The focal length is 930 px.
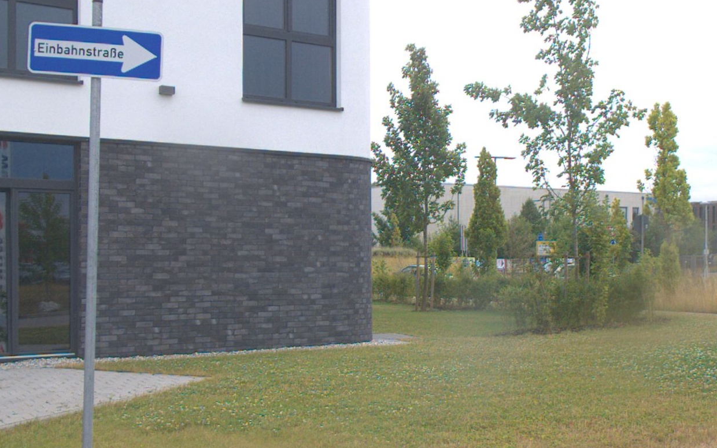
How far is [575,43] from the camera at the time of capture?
18038 mm

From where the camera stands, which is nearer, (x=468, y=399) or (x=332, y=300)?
(x=468, y=399)

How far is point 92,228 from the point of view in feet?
42.3

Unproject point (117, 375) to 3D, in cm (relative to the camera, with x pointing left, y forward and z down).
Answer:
(291, 1130, 174)

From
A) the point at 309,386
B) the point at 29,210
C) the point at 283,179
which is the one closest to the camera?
the point at 309,386

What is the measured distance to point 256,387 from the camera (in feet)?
32.7

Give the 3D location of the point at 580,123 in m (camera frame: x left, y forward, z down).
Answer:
(-4.38, 18.40, -1.89)

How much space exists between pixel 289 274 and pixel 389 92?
1146cm

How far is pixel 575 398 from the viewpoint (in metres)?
8.82

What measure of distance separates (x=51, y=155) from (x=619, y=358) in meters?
7.97

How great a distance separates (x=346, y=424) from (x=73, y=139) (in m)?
6.85

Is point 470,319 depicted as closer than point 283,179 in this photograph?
No

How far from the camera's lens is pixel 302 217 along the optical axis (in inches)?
575

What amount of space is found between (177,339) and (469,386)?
17.3ft

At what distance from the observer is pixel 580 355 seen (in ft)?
40.1

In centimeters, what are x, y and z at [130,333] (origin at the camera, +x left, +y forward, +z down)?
(319, 1315, 146)

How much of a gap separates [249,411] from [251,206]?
19.2 ft

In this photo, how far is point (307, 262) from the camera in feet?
48.0

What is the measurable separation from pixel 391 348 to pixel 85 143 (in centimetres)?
520

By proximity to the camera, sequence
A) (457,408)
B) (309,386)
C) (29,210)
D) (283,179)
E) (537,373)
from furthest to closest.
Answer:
(283,179) → (29,210) → (537,373) → (309,386) → (457,408)

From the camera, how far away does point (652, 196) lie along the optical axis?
28.7m

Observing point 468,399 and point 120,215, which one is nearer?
point 468,399

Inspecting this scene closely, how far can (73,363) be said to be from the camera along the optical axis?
12251 millimetres
